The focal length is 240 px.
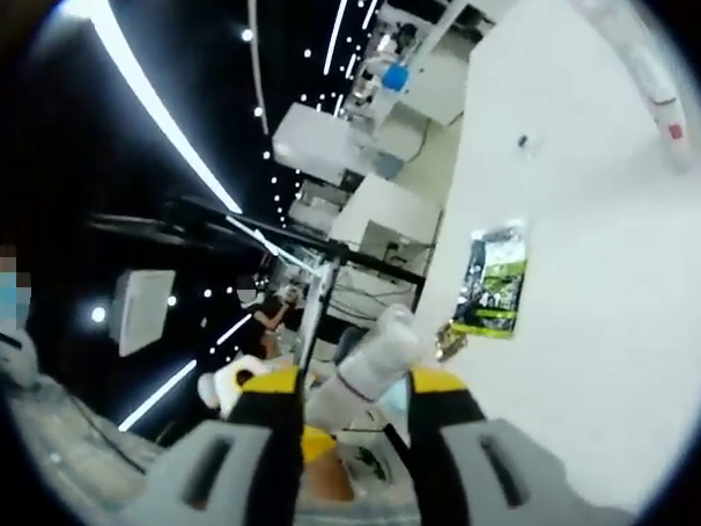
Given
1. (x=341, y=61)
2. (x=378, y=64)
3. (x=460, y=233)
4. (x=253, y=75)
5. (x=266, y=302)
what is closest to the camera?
(x=460, y=233)

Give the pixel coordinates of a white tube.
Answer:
[373,375]

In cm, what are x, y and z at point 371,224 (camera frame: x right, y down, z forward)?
(17.1, -31.1, 192.6)

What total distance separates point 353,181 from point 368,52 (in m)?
3.358

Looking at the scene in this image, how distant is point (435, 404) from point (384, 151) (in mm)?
3865

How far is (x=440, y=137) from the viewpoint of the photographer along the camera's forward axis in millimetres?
2639

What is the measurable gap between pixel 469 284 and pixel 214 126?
11.504 ft

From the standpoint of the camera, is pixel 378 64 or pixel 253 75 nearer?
pixel 253 75

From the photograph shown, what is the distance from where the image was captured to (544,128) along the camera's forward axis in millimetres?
229

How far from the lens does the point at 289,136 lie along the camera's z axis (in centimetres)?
401.5

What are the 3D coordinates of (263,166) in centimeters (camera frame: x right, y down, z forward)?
(-183.4, -201.6, 456.2)

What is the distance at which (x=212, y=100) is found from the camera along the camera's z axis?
2.139 m

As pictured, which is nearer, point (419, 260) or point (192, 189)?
point (419, 260)

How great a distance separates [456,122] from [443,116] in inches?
6.48

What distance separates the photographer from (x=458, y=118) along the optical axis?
7.391 ft

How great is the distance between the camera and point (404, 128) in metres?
3.103

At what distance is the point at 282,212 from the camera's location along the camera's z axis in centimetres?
598.4

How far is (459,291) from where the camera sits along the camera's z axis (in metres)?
0.348
